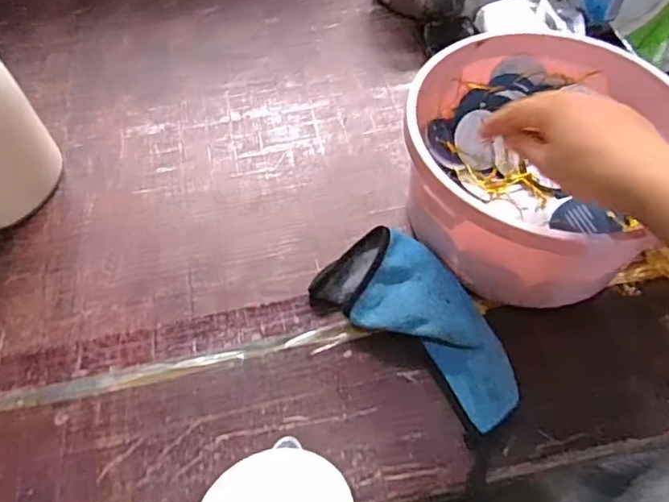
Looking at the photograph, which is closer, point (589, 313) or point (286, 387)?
point (286, 387)

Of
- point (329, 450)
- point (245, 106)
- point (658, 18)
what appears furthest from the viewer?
point (658, 18)

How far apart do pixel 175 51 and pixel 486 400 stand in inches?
20.87

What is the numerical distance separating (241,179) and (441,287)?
23.1 cm

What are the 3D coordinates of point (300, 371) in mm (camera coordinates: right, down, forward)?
(-28, 93, 486)

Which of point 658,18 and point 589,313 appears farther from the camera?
point 658,18

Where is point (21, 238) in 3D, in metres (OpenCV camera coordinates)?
(-0.297, -0.013, 0.546)

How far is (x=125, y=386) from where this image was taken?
47.7cm

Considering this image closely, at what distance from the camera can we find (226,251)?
0.55 m

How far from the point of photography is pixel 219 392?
0.47 meters

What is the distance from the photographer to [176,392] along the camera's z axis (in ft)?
1.56

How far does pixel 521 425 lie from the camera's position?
1.523 feet

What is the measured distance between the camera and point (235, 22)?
0.73 metres

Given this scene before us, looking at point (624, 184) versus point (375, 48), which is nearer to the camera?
point (624, 184)

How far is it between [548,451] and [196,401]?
0.866 feet

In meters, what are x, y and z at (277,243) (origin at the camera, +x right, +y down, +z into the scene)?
(-0.054, -0.009, 0.552)

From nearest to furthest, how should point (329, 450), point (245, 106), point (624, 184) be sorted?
1. point (624, 184)
2. point (329, 450)
3. point (245, 106)

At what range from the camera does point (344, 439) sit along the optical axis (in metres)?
0.46

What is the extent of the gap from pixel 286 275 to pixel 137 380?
0.15 m

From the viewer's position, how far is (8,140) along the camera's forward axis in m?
0.51

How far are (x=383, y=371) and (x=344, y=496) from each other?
0.15m

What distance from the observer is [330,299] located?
1.682 feet

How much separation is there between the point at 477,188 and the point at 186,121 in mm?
323
